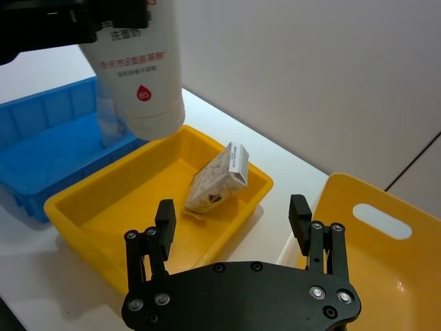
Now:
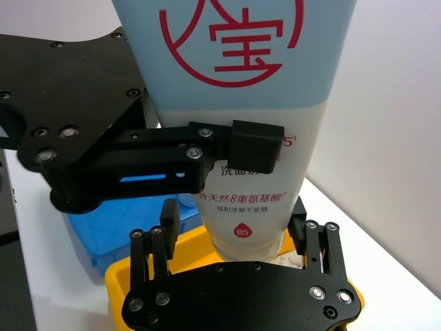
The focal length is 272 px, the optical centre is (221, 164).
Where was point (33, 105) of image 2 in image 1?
out of view
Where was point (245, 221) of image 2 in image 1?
[143, 82]
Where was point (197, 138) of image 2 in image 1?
out of view
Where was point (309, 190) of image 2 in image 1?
[222, 117]
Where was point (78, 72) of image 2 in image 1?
out of view
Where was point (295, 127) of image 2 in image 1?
out of view
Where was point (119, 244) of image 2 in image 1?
[51, 182]
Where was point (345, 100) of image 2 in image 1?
[236, 27]
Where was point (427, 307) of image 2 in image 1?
[321, 182]
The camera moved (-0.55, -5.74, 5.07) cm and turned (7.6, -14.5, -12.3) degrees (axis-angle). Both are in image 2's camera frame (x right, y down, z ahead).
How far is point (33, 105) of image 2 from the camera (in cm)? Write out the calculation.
Match in image 1: out of view, so can't triangulate
Depth by eye ≈ 8.6 cm
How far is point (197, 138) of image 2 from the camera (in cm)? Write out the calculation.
Match in image 1: out of view, so can't triangulate
Depth by eye ≈ 9.3 cm
